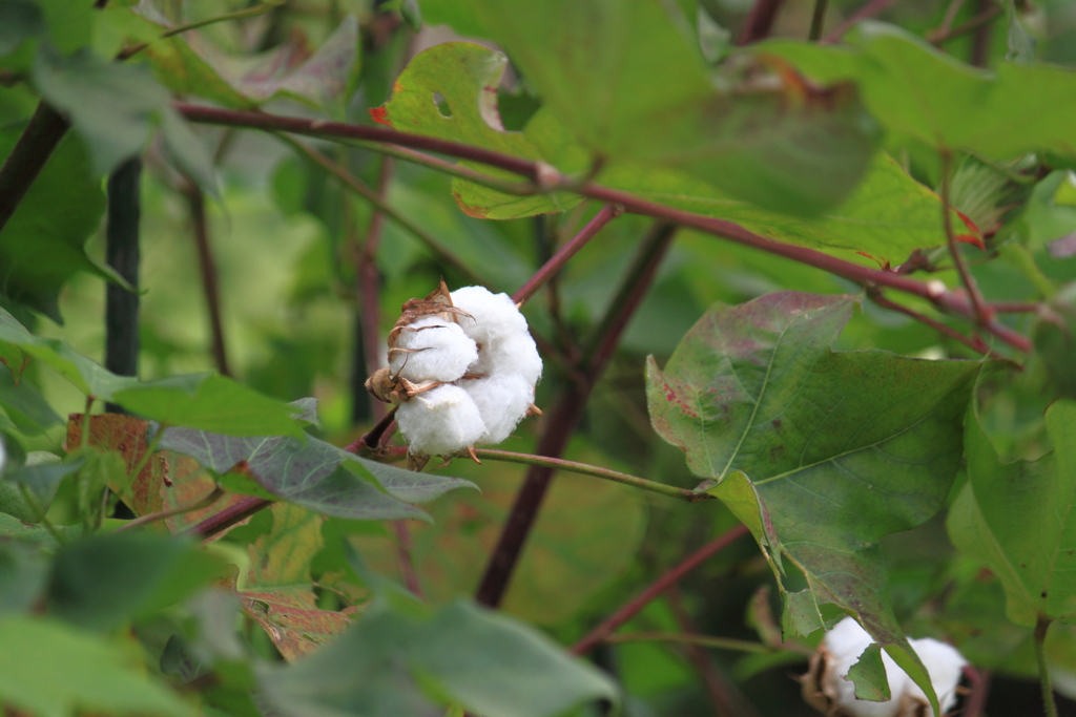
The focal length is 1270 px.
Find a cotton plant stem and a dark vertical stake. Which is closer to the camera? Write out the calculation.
Cotton plant stem: pixel (614, 193), depth ≈ 50.6 cm
Dark vertical stake: pixel (126, 269), depth ≈ 70.1 cm
Depths: 50.6 < 70.1
Answer: cotton plant stem
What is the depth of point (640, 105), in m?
0.459
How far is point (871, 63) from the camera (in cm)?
46.8
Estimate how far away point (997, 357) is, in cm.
62.7
